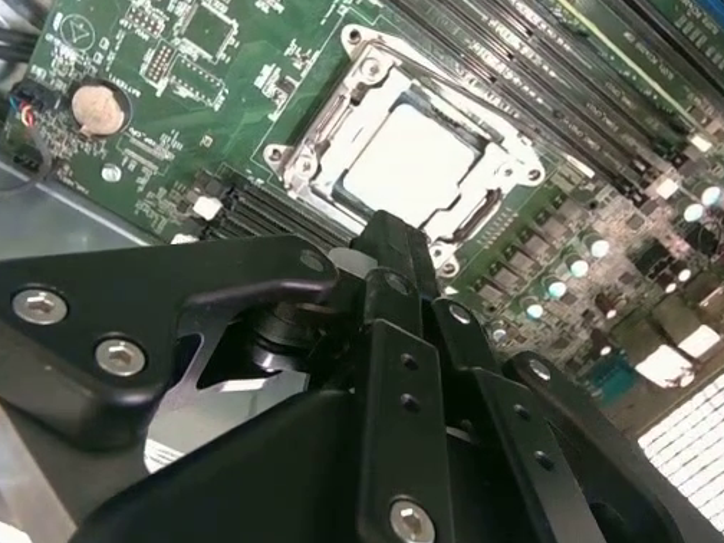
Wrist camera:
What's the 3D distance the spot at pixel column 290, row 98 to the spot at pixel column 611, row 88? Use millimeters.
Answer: Approximately 127 mm.
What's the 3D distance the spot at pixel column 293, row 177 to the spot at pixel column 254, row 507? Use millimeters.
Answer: Approximately 191 mm.
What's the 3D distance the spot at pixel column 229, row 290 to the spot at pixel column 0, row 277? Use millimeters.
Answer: Approximately 33 mm.
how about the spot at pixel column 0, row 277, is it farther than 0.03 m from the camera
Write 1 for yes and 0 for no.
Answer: 1
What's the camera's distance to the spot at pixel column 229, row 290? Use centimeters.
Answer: I'd estimate 9.3 cm.
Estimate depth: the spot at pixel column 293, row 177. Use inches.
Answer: Estimated at 9.5 in.
